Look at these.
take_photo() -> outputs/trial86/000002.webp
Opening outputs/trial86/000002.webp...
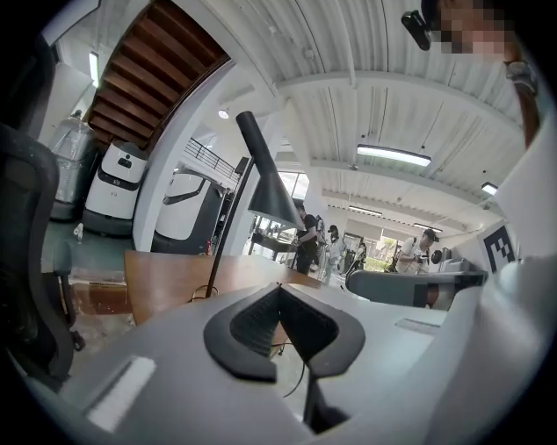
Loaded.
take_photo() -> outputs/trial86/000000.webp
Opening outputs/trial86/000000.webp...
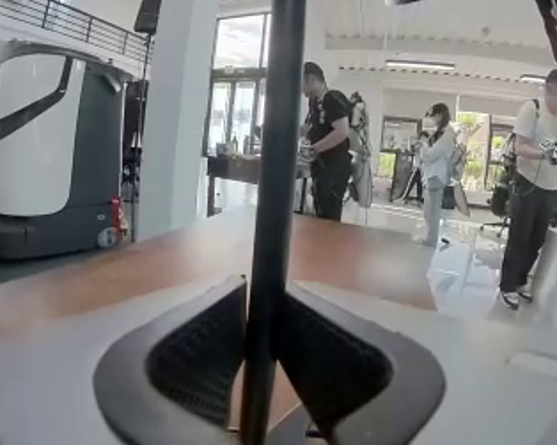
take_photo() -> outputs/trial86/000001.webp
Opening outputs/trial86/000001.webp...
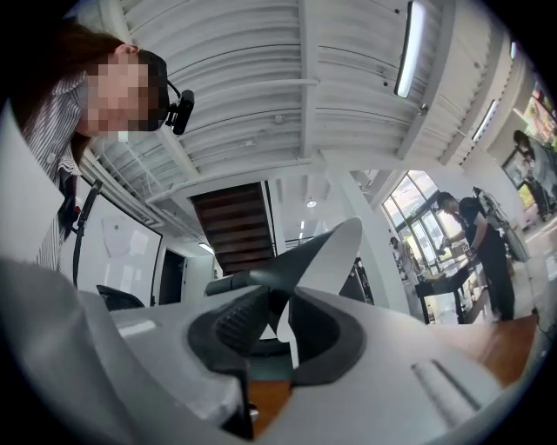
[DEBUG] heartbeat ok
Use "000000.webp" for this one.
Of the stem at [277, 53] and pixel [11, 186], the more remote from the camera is pixel [11, 186].
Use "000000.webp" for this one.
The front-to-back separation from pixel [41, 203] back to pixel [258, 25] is 4.7 m.
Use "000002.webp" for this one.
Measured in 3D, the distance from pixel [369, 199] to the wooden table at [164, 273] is 5.0 m.
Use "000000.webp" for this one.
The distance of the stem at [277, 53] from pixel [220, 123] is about 7.3 m.
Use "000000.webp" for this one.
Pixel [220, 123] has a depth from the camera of 6.7 m.
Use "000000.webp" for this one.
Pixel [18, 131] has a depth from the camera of 0.8 m.
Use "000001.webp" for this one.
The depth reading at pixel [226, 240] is 2.4 m.
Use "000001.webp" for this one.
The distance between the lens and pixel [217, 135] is 1.4 m.
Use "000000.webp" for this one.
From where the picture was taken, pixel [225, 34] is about 6.0 m away.
